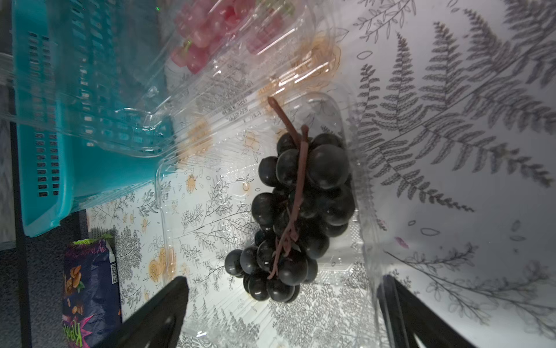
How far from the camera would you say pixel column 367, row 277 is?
130 mm.
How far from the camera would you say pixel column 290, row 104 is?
160 mm.
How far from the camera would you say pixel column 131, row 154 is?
198 mm.
